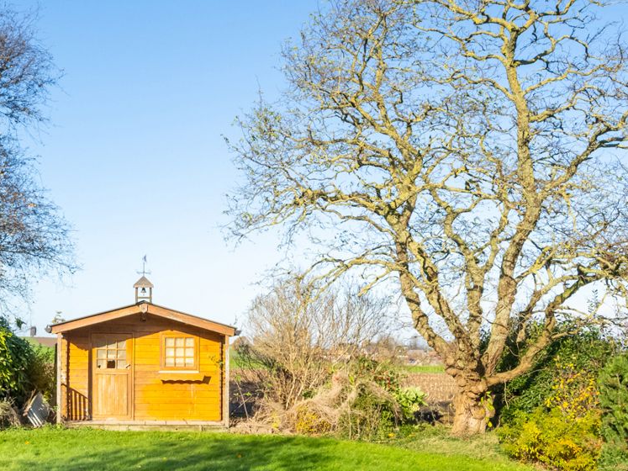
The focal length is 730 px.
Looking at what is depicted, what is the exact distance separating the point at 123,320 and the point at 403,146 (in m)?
7.28

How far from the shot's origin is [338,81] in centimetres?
1706

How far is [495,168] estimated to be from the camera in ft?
53.1

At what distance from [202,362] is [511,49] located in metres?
9.58

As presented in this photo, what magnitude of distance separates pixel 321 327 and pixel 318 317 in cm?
24

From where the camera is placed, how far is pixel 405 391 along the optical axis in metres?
17.1

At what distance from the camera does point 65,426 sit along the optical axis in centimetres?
1453

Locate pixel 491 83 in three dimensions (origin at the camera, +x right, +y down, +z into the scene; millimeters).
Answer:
(3667, -3151, 17157)

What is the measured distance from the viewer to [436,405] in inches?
758

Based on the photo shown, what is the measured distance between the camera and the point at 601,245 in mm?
15384

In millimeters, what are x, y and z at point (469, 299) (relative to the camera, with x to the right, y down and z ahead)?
(3198, 1430, 16185)

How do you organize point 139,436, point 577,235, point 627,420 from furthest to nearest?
point 577,235
point 139,436
point 627,420

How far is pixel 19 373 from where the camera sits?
15.1 m

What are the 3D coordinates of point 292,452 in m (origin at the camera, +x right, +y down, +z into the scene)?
(-0.37, 3.64, 11.89)

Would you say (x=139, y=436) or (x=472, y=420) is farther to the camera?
(x=472, y=420)

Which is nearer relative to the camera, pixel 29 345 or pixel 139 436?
pixel 139 436

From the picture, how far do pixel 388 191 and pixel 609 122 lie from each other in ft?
14.7

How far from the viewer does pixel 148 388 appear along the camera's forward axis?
16019 millimetres

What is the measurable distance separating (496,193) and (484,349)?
3382mm

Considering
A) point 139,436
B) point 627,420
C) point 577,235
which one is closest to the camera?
point 627,420

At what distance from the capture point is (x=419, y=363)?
18828mm

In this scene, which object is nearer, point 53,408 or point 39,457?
point 39,457

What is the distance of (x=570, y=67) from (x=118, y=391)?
11.9m
